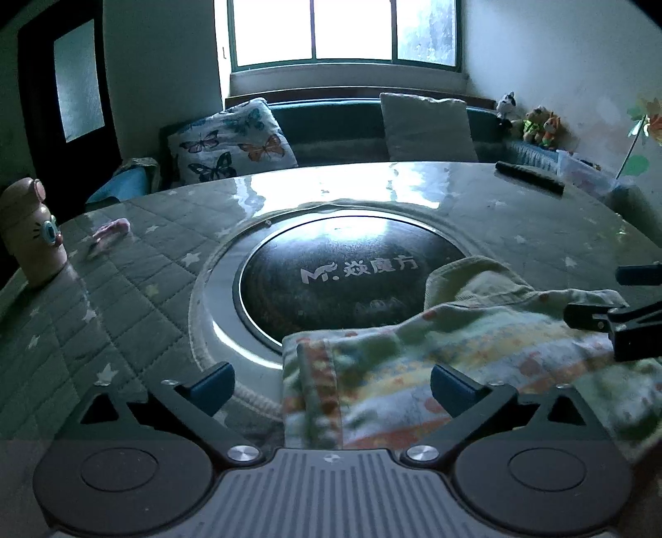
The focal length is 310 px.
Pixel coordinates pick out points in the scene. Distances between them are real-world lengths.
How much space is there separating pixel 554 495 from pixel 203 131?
178.7cm

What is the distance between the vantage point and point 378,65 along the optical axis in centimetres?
209.2

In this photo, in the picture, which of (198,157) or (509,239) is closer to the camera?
(509,239)

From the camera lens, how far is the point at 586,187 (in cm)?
112.9

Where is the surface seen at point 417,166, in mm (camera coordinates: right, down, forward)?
(160, -238, 550)

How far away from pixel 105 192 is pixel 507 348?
1.529 metres

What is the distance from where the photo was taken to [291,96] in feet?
6.130

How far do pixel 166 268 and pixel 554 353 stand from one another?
1.199 ft

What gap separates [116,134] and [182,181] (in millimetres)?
881

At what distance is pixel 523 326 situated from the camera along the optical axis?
0.606 ft

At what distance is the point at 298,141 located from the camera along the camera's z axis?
1.681 m

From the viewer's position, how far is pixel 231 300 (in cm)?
26.3

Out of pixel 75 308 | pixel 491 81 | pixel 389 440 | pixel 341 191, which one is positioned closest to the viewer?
pixel 389 440

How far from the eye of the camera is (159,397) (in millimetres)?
78

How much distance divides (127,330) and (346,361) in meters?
0.200

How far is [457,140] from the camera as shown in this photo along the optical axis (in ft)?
5.517

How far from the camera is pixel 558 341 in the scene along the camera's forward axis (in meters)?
0.169

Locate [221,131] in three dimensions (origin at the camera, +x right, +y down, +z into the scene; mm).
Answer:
(-608, -846, 1410)

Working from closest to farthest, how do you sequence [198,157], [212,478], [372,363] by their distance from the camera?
[212,478], [372,363], [198,157]

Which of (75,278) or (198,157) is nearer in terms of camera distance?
(75,278)

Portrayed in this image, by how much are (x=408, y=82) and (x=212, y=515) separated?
2.937 metres

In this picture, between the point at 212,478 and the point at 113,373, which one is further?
the point at 113,373

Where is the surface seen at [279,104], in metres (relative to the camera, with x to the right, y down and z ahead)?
(-0.354, -1.181, 1.681)
